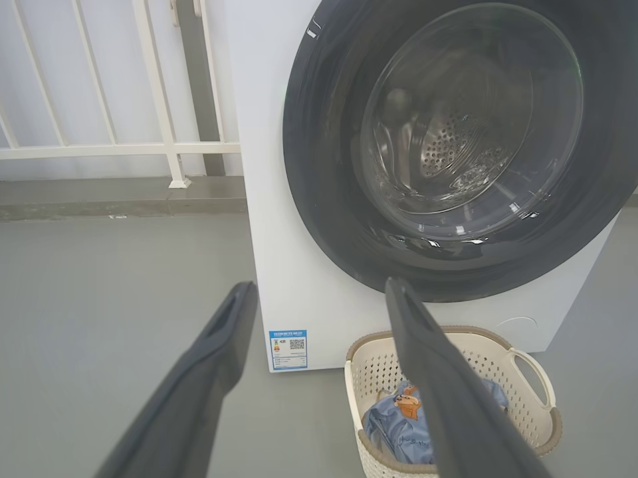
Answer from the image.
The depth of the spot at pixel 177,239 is 110.8 centimetres.
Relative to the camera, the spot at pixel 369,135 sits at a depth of 43.2 centimetres.
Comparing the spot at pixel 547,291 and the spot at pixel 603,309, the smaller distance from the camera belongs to the spot at pixel 547,291.
